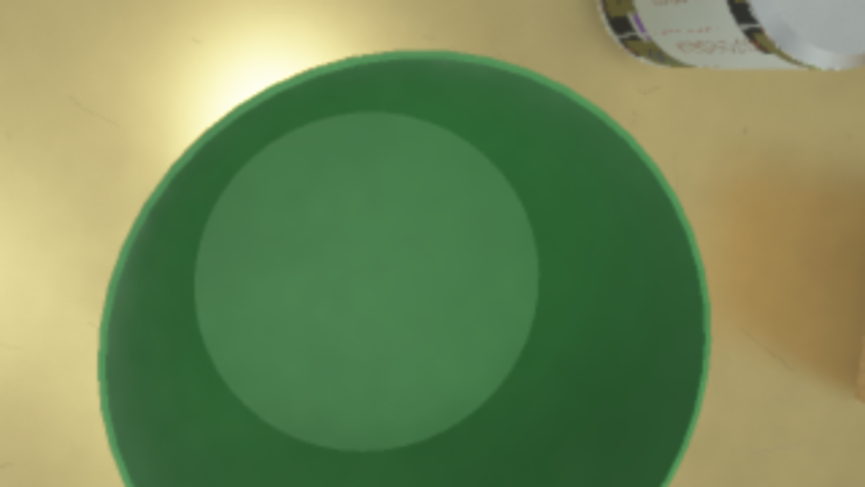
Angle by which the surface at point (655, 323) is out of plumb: 3°
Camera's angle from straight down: 15°
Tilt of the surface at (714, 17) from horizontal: 90°
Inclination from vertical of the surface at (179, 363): 19°
